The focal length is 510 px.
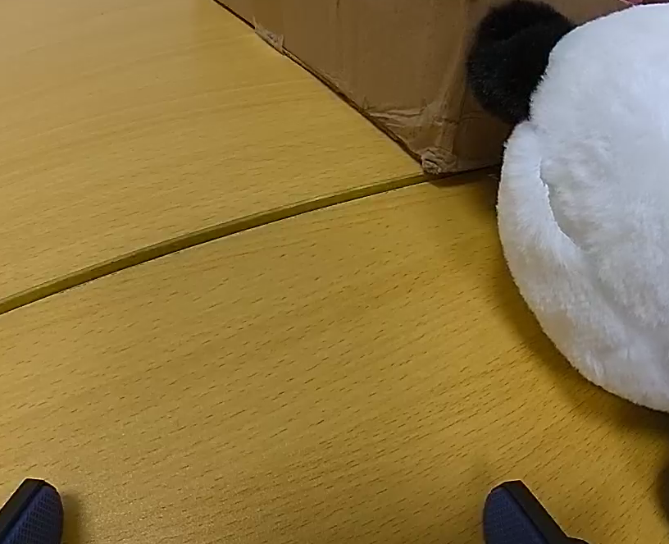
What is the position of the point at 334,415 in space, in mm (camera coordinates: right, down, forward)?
(0, 40, 138)

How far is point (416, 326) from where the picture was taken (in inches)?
6.37

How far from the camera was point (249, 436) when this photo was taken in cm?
13.1

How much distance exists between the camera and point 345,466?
12.8 cm

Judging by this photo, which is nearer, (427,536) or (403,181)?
(427,536)

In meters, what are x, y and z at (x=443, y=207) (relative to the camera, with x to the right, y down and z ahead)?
(0.045, -0.027, 0.205)

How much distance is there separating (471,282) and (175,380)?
0.107 metres

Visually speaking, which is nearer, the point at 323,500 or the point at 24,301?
the point at 323,500

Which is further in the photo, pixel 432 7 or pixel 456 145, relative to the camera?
pixel 456 145

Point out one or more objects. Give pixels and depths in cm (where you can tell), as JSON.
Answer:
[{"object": "white panda plush", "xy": [667, 232]}, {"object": "cardboard box", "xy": [348, 11], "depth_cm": 21.3}]

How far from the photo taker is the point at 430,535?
4.61 inches

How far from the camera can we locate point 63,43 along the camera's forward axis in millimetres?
309

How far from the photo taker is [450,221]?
0.655 ft

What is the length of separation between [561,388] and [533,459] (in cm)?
2.9

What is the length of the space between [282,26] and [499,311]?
0.681ft

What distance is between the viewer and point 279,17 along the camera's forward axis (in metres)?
0.273

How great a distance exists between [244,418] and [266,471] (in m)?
0.017

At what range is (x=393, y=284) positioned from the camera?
174 millimetres
